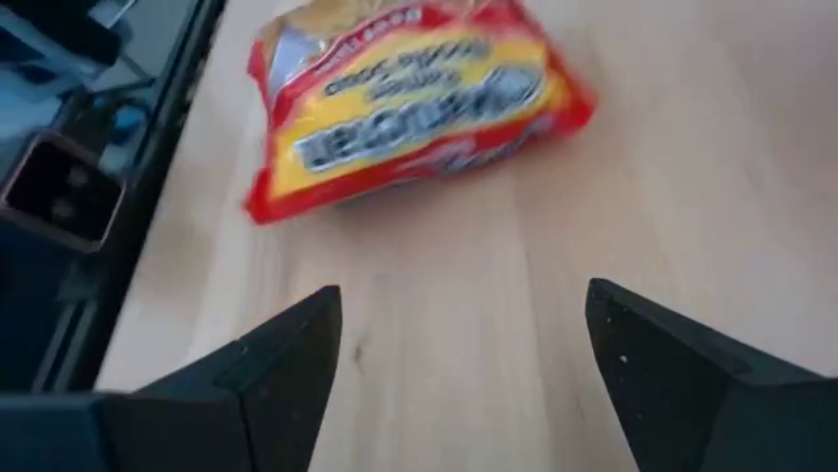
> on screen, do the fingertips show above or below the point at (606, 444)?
above
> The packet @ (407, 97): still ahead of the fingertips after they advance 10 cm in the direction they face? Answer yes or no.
no
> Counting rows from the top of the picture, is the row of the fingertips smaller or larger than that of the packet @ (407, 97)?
larger
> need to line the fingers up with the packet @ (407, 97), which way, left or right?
left
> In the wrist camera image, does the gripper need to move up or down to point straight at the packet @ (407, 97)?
up
